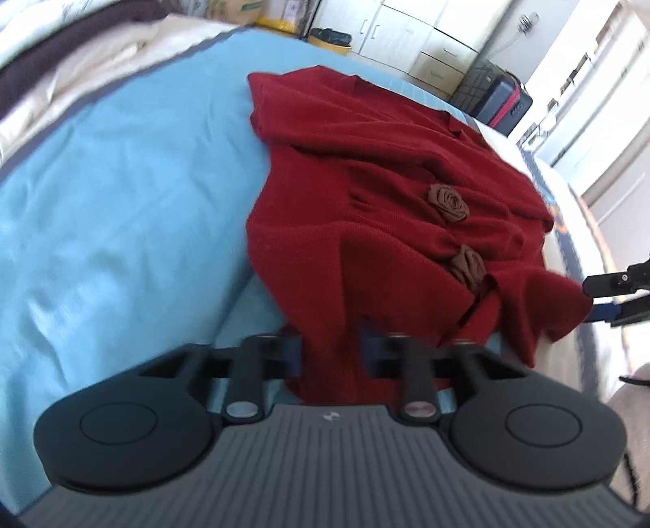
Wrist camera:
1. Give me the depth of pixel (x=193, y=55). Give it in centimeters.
35.4 centimeters.
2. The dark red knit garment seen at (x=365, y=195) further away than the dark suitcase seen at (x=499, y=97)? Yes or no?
No.
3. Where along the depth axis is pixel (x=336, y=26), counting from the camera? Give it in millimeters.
1396 millimeters.
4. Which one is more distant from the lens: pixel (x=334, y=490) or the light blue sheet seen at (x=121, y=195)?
The light blue sheet seen at (x=121, y=195).
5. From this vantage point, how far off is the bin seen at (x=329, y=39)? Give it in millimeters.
1207 millimeters.
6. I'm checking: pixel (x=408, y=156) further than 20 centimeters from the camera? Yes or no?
Yes.
